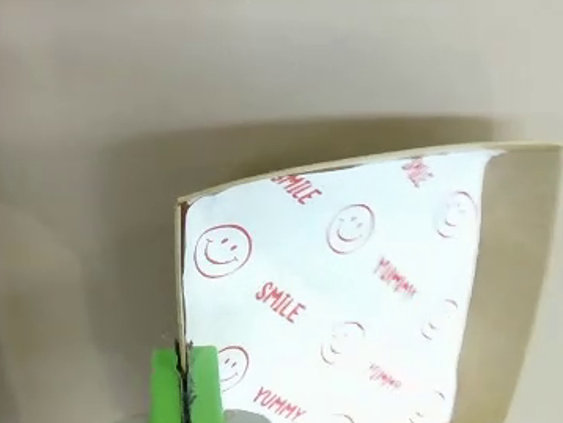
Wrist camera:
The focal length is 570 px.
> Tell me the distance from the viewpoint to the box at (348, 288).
19.1 centimetres
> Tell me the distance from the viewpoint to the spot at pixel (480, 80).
19.5 centimetres
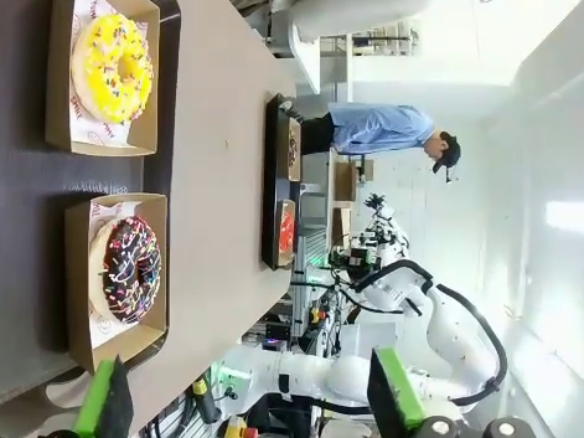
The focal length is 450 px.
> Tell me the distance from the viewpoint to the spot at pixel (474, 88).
427.5 centimetres
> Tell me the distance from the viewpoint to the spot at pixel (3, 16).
24.6 centimetres
